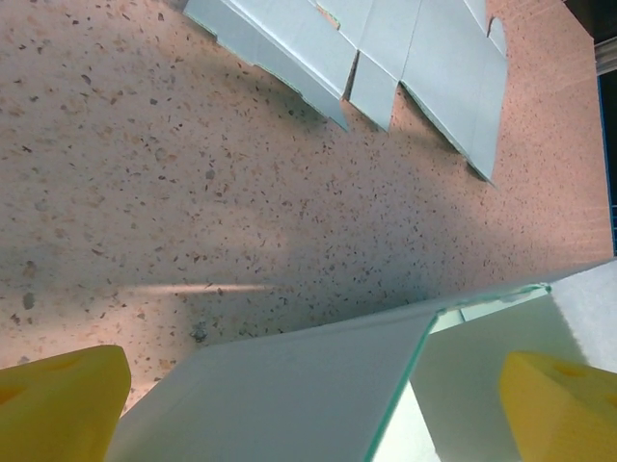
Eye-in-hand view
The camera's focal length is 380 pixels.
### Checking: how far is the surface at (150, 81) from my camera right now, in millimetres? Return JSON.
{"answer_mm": 162}

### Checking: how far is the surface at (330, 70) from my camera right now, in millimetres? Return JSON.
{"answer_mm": 227}

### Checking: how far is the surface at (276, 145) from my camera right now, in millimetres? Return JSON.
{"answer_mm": 200}

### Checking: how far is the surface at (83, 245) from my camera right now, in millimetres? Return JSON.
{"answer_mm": 140}

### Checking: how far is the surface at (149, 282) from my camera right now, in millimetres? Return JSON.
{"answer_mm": 154}

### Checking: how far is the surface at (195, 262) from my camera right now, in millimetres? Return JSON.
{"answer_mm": 166}

